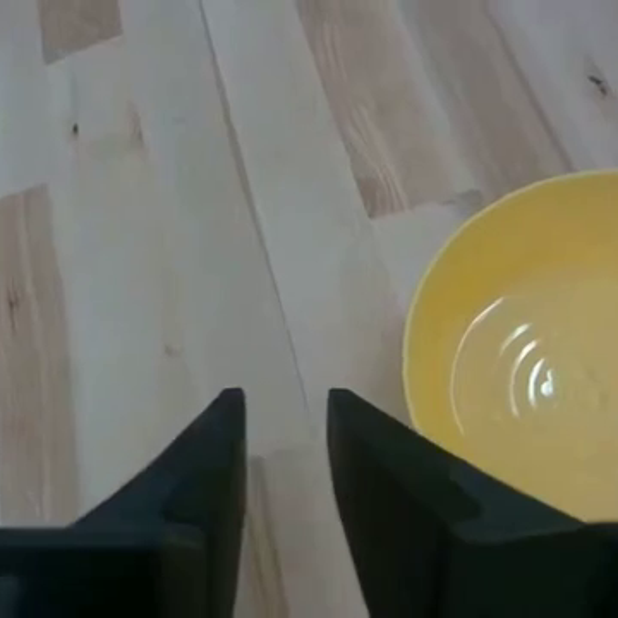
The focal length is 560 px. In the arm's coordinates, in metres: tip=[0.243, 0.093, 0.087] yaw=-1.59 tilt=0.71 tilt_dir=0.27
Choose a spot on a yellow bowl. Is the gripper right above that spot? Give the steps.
Yellow bowl: pixel (594, 323)
Going straight down, the gripper lands at: (330, 449)
Gap right in the image ≈ 0.093 m
Gap up in the image ≈ 0.040 m
Image right, in the arm's axes = (cos(yaw), sin(yaw)) = (cos(-1.59), sin(-1.59)) = (-0.019, -1.000)
Image up, in the arm's axes = (-sin(yaw), cos(yaw)) = (1.000, -0.019)
Move = gap right · image right + gap up · image up = 0.093 · (-0.019, -1.000) + 0.040 · (1.000, -0.019) = (0.038, -0.094) m
Goal = tip + move = (0.243, 0.093) + (0.038, -0.094) = (0.281, -0.001) m
Distance to move = √(0.038² + (-0.094)²) = 0.101 m
Lined up (within 0.02 m)? 0.101 ≥ 0.02, so no
